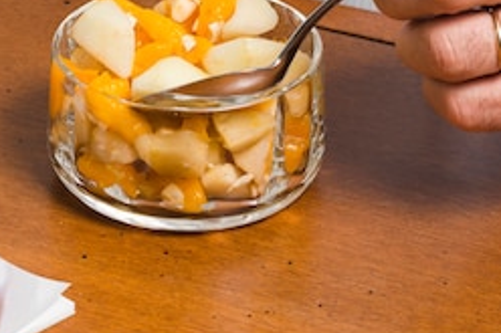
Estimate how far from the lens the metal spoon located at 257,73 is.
858 mm
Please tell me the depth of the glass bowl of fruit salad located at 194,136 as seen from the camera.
834 mm
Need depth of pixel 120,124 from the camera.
839 mm
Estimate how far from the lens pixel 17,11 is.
1005 mm
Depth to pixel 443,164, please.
904 mm
